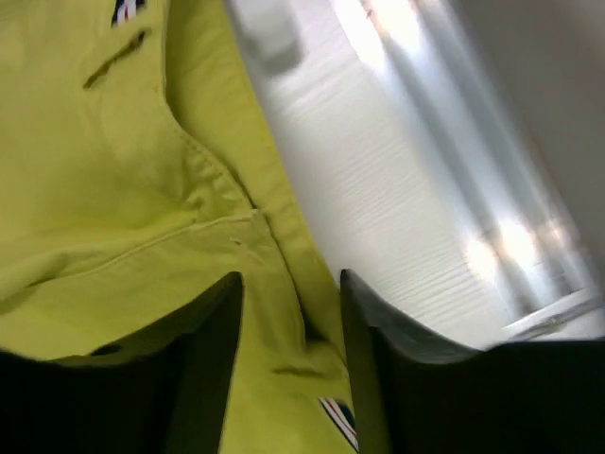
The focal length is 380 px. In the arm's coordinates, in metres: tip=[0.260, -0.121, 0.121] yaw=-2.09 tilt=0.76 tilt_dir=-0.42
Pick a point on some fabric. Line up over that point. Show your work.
Fabric: at (129, 210)
Going straight down, the gripper lands at: (299, 263)
Error right in the image ≈ -0.094 m
Error up in the image ≈ 0.025 m
Image right, in the arm's axes = (cos(yaw), sin(yaw)) = (cos(-2.09), sin(-2.09)) = (-0.496, -0.868)
Image up, in the arm's axes = (-sin(yaw), cos(yaw)) = (0.868, -0.496)
Move = error right × image right + error up × image up = -0.094 × (-0.496, -0.868) + 0.025 × (0.868, -0.496) = (0.068, 0.069) m
Goal = tip + move = (0.260, -0.121) + (0.068, 0.069) = (0.328, -0.052) m
Length of the move = √(0.068² + 0.069²) = 0.097 m
Lined up already (within 0.02 m)? 0.097 ≥ 0.02, so no
